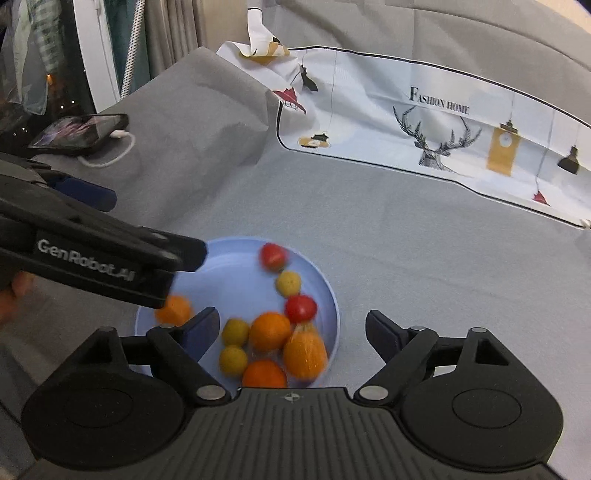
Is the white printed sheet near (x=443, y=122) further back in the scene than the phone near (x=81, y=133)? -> Yep.
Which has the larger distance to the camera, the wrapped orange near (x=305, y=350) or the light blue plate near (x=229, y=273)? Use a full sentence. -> As for the wrapped orange near (x=305, y=350) and the light blue plate near (x=229, y=273), the farther away is the light blue plate.
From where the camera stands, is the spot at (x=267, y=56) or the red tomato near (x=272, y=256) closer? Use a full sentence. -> Of the red tomato near (x=272, y=256) and the spot at (x=267, y=56), the one nearer the lens is the red tomato near (x=272, y=256).
